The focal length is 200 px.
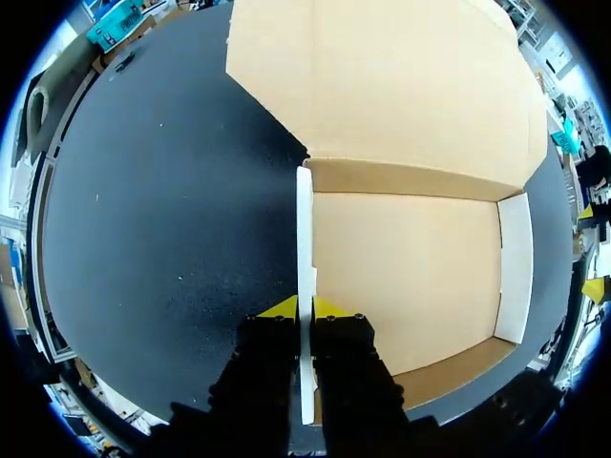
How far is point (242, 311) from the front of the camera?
0.115 m

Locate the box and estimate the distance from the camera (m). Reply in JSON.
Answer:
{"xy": [410, 287], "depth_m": 0.120}

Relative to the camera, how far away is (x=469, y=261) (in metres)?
0.120

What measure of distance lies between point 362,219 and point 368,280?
0.038 m

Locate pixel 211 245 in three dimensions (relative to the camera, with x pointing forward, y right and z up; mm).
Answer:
(121, -62, -14)

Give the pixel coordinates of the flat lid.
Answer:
(382, 86)

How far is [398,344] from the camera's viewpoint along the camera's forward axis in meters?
0.115

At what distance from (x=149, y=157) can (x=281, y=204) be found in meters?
0.131

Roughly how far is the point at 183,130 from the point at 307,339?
0.581ft

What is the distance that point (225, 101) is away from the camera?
13.8 centimetres

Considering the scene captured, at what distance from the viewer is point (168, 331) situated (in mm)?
110

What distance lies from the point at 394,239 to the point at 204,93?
0.202m

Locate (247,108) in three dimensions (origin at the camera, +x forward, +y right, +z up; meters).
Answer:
(0.136, -0.047, 0.092)

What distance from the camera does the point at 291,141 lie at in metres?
0.132

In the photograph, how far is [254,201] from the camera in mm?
125

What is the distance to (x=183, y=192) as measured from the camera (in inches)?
4.94
